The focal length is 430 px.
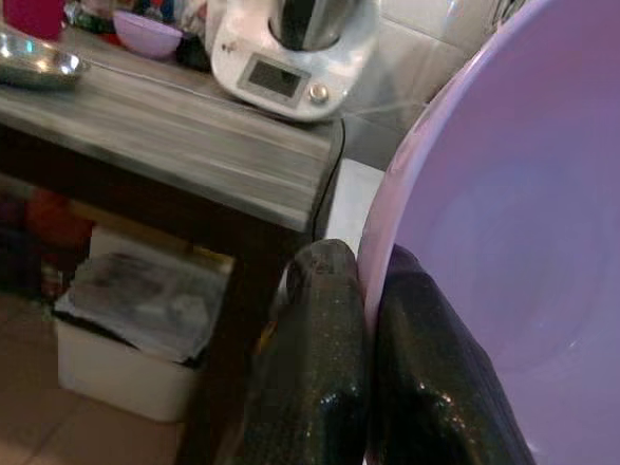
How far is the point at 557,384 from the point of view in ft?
0.448

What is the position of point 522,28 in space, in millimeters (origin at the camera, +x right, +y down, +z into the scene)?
(34, -33, 70)

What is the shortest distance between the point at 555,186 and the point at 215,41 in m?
0.819

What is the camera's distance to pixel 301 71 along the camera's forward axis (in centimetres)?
81.8

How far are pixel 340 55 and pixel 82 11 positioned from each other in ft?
1.881

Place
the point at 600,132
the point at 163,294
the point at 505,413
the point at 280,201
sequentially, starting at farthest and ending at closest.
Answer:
1. the point at 163,294
2. the point at 280,201
3. the point at 600,132
4. the point at 505,413

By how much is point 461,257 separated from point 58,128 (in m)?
0.464

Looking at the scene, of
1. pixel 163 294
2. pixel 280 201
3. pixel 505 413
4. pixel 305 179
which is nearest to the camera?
pixel 505 413

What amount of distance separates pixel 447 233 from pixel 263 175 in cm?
42.7

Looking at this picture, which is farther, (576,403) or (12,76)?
(12,76)

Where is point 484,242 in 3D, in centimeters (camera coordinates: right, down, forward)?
(5.0, 0.3, 12.4)

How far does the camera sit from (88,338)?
2.939 ft

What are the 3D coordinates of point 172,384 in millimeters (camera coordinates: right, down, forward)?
(-289, 319, 912)

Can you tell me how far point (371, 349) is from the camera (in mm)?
67

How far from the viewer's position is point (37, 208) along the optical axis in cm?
108.1

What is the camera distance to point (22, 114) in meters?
0.453

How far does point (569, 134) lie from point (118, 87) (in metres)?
0.670

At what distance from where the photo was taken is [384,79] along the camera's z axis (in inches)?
41.69

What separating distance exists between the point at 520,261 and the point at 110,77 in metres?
0.721

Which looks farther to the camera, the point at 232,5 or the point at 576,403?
the point at 232,5

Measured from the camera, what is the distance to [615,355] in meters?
0.137

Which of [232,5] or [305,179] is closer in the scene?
[305,179]

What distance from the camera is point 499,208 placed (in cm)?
12.3
